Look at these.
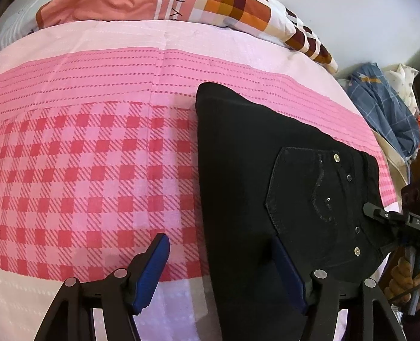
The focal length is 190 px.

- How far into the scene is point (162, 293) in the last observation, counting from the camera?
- Roughly 10.5 cm.
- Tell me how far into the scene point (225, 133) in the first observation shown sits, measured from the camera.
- Roughly 14.6 cm.
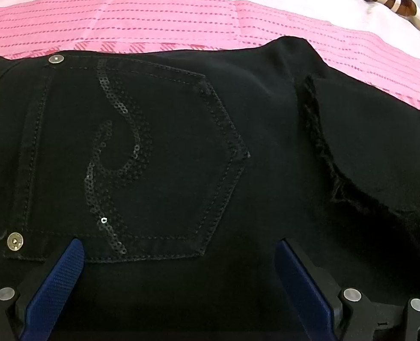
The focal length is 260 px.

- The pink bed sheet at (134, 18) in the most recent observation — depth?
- Roughly 24.0 cm.
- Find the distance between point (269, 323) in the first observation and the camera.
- Roughly 9.3 cm.
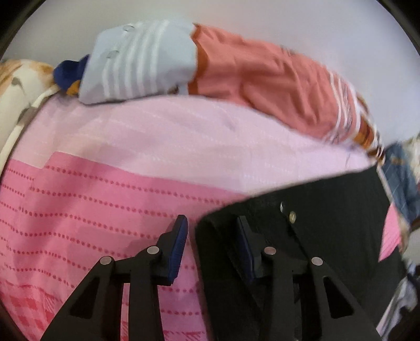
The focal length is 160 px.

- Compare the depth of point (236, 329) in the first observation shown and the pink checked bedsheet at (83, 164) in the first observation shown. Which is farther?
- The pink checked bedsheet at (83, 164) in the first observation shown.
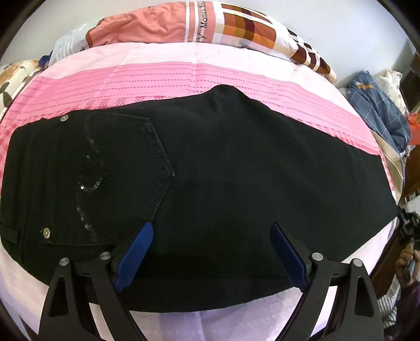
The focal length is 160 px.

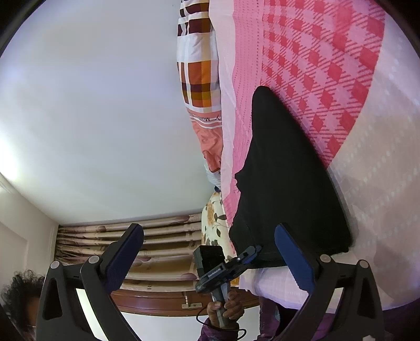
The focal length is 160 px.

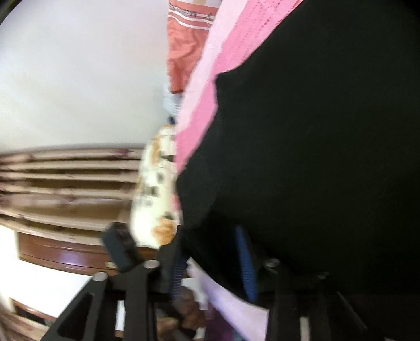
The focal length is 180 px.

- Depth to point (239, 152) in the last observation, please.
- Roughly 16.8 cm.
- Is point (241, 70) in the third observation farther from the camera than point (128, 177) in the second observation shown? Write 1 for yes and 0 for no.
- 1
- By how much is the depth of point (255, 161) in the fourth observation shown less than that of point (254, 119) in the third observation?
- 5.8 cm.
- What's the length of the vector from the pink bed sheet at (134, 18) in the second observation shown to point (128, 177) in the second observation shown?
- Roughly 20.4 cm.
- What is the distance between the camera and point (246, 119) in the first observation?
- Roughly 15.7 cm.
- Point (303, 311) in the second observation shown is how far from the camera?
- Roughly 8.1 cm.
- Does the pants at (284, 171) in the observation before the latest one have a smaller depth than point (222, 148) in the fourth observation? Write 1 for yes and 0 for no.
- 0
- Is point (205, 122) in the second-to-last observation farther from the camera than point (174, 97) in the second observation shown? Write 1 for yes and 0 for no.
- 1
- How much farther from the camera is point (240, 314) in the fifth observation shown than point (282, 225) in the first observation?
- 14.7 cm.
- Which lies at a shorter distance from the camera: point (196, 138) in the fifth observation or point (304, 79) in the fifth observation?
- Point (304, 79) in the fifth observation.
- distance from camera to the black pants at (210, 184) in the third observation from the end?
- Roughly 13.5 cm.
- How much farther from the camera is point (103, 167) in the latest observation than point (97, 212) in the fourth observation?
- 99.2 cm.
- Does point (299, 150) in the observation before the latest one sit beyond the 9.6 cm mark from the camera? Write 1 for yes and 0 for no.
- 1
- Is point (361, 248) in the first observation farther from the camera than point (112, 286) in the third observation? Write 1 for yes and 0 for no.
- 1
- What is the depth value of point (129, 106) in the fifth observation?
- Roughly 63.1 cm.
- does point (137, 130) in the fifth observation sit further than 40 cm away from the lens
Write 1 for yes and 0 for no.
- 1
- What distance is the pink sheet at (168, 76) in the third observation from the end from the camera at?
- Roughly 22.2 cm.
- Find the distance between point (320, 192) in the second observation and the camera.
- Roughly 15.2 cm.
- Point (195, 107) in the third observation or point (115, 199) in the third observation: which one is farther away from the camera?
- Point (195, 107) in the third observation.
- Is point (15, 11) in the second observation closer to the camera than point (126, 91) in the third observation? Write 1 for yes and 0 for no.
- 0
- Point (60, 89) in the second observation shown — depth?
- Roughly 12.9 cm.
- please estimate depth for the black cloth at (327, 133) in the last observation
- Roughly 7.7 cm.
